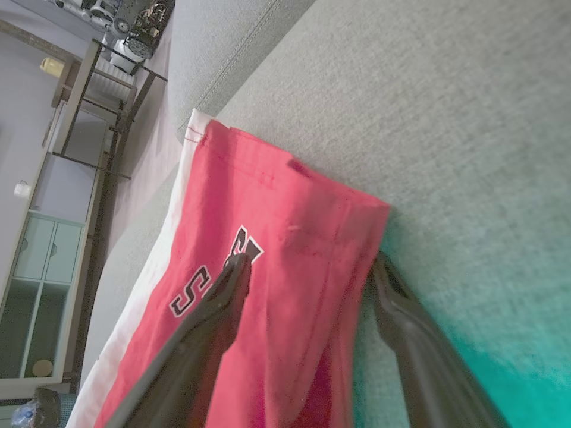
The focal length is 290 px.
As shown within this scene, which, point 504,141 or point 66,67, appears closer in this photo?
point 504,141

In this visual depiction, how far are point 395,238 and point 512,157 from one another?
0.123ft

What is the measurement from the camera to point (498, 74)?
0.082 metres

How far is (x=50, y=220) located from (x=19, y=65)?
1663 mm

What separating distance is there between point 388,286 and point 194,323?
2.15 inches

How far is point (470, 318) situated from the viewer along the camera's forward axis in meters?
0.069

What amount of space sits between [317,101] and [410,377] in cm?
12.4

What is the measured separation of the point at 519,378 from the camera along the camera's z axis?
0.190ft

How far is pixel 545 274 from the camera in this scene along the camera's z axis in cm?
6.0

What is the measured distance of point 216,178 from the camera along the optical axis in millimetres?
167

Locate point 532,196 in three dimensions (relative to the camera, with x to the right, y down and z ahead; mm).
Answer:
(60, -4, 67)

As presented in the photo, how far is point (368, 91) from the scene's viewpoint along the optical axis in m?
0.120

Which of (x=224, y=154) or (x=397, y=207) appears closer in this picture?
(x=397, y=207)

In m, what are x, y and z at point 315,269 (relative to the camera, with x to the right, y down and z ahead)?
(0.009, 0.018, 0.091)

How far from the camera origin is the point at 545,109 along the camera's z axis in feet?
0.229

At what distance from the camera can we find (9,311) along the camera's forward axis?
1643mm

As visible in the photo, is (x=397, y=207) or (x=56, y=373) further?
(x=56, y=373)

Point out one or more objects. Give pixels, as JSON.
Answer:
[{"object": "red cloth", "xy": [291, 196]}]
